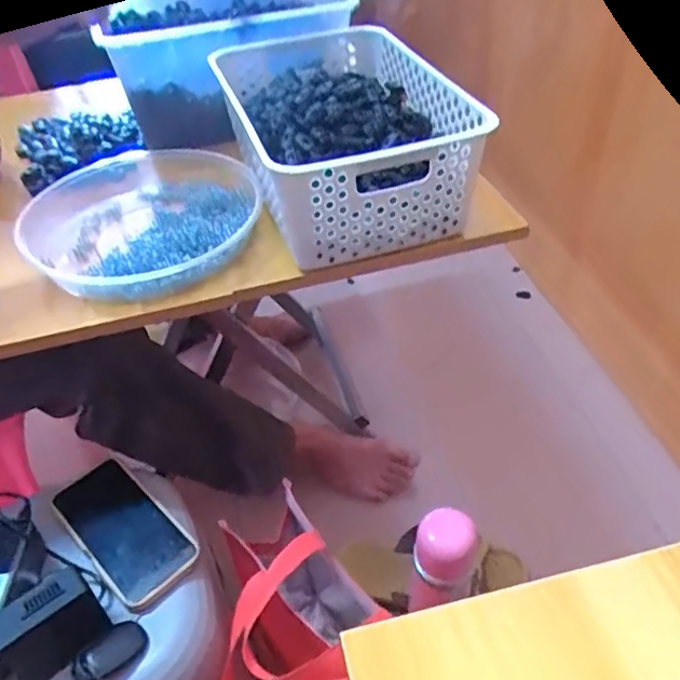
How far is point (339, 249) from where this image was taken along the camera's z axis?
55.7cm

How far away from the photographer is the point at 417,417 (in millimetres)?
1361

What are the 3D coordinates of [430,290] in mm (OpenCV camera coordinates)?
(185, -101, 1288)

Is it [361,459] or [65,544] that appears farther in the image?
[361,459]

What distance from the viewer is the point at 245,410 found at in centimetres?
83.7

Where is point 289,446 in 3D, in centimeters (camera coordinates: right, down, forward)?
(-7.3, 15.4, 90.5)

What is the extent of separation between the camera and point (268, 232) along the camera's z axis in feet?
1.96

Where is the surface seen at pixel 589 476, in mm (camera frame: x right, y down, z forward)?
(527, 288, 1322)

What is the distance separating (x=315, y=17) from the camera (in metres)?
0.70

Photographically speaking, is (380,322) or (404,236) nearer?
(404,236)

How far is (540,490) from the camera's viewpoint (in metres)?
1.35

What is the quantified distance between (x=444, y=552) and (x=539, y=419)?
2.574 feet

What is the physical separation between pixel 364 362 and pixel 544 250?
436 mm

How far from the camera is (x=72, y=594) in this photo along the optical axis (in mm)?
503

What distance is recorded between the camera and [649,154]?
35.68 inches

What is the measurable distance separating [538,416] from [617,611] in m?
1.05

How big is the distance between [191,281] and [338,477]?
0.48 metres

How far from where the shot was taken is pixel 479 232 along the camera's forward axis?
1.996ft

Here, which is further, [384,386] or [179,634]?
[384,386]

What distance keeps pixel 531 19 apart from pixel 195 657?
3.795ft

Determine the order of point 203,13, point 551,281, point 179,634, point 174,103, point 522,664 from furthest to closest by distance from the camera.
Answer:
1. point 551,281
2. point 203,13
3. point 174,103
4. point 179,634
5. point 522,664

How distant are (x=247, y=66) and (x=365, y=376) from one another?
0.78 meters

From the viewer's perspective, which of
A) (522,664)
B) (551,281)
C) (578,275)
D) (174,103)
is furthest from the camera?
(551,281)
